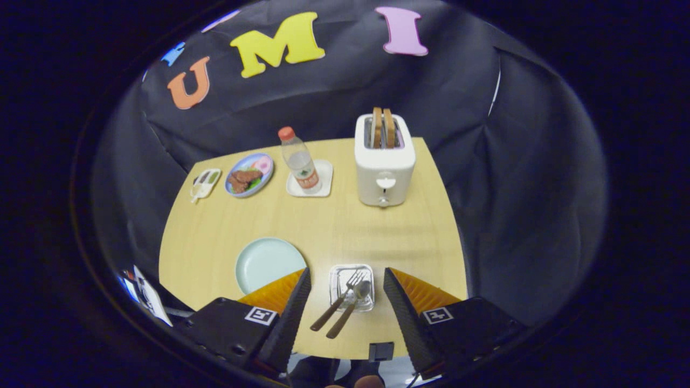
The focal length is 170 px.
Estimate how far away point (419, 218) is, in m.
0.403
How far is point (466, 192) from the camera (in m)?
0.763
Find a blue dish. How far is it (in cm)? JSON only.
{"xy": [255, 162], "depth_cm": 57.6}
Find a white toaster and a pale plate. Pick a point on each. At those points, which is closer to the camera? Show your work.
White toaster: at (384, 163), depth: about 31.1 cm
Pale plate: at (269, 259), depth: about 36.4 cm
Compare the depths: 31.1 < 36.4
Closer: white toaster
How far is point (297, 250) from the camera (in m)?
0.357
